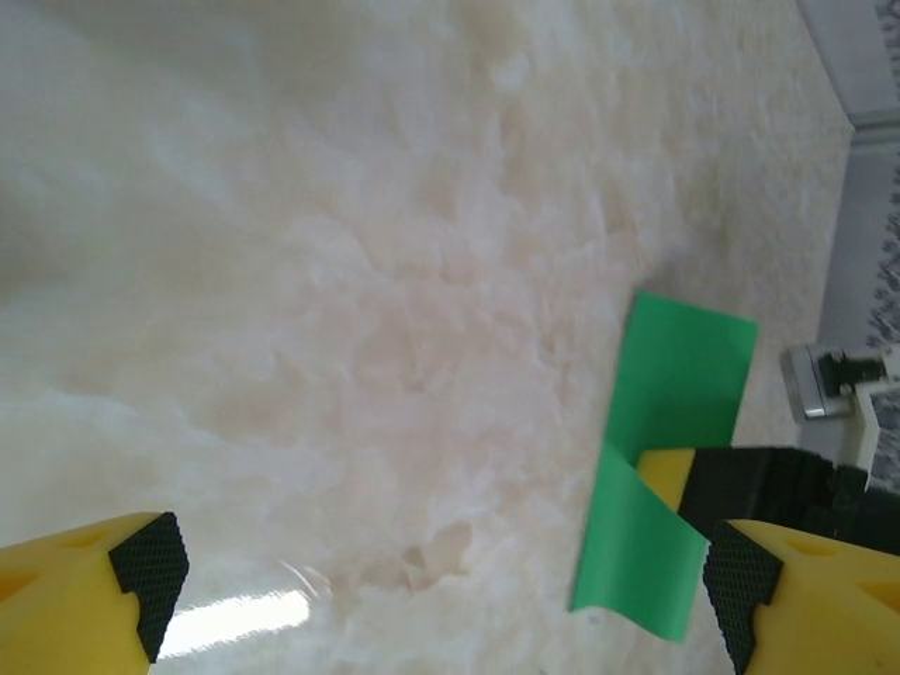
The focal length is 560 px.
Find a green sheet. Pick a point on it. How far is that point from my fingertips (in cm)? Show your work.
Where the fingertips would meet: pixel (445, 544), depth: about 9.4 cm
Green sheet: pixel (685, 355), depth: about 31.9 cm
Ahead = object depth - fingertip depth = 31.9 - 9.4 = 22.5 cm
Right of the fingertips: about 14.1 cm
Down from the fingertips: about -2.7 cm
Total distance = sqrt(ahead^2 + right^2 + down^2) = sqrt(22.5^2 + 14.1^2 + (-2.7)^2) = 26.7 cm
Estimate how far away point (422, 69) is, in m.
0.196
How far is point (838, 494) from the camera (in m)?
0.254
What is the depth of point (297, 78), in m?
0.164
